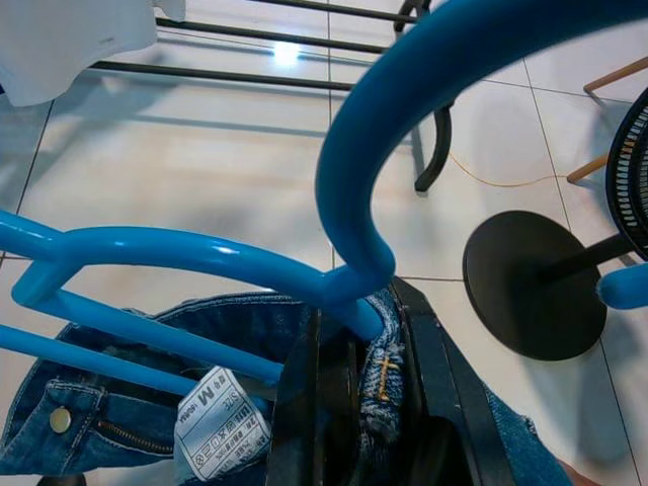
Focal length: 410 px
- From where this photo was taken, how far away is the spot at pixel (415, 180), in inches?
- 33.6 in
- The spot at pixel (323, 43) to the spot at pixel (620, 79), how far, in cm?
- 84.4 cm
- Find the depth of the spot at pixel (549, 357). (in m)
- 0.768 m
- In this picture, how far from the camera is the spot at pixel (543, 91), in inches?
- 41.0 in
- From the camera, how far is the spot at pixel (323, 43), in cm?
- 92.8 cm
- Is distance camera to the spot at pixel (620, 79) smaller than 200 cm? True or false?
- True
